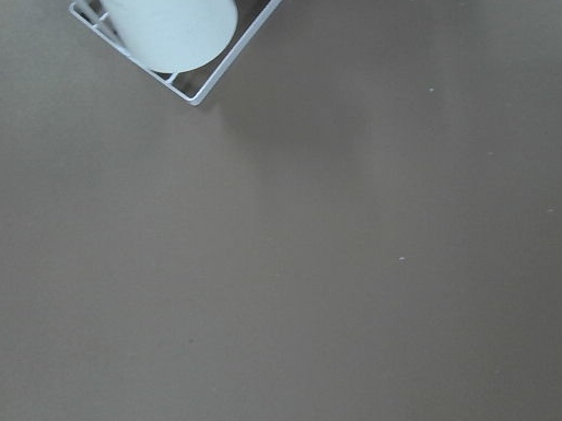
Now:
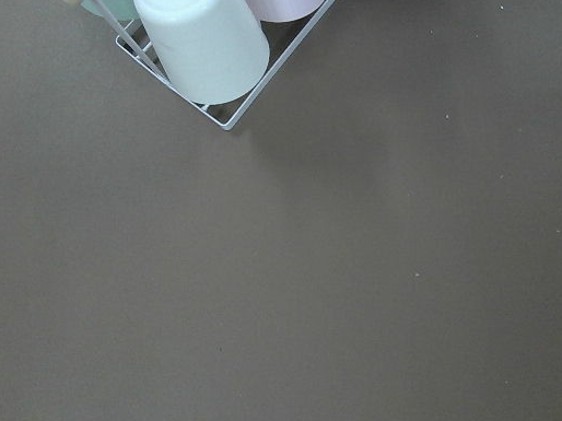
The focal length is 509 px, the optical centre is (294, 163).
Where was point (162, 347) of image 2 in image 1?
[123, 341]
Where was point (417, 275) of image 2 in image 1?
[398, 259]
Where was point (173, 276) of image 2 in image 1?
[135, 264]
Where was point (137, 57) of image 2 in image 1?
[94, 26]
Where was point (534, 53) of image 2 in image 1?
[522, 22]
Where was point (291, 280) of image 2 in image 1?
[263, 267]
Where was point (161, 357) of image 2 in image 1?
[122, 351]
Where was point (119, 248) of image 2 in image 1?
[76, 235]
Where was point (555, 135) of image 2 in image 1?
[545, 109]
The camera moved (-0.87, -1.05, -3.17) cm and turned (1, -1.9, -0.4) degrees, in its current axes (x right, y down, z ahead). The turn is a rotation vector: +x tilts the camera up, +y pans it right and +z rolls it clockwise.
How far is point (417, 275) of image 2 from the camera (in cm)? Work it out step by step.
Match in image 1: (398, 259)
Lens distortion: small
With the camera's turn undone = (398, 259) rotated by (-1, 1.9, 0.4) degrees = (415, 270)
Parallax in y = 270 - 275 = -5 px, too small to triangulate
Depth ~ 41.1 cm
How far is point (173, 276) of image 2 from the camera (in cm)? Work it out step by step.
Match in image 1: (135, 264)
Lens distortion: small
With the camera's turn undone = (135, 264) rotated by (-1, 1.9, 0.4) degrees = (152, 271)
Parallax in x = 152 - 173 = -21 px
Pixels from centre = 152 - 294 = -142 px
Depth = (focal length * move right - pixels from centre * move ahead) / parallax = (509 * (-0.87) - (-142) * (-3.17)) / (-21) = (-442.83 - 450.14) / (-21) = -892.97 / (-21) = 42.5 cm
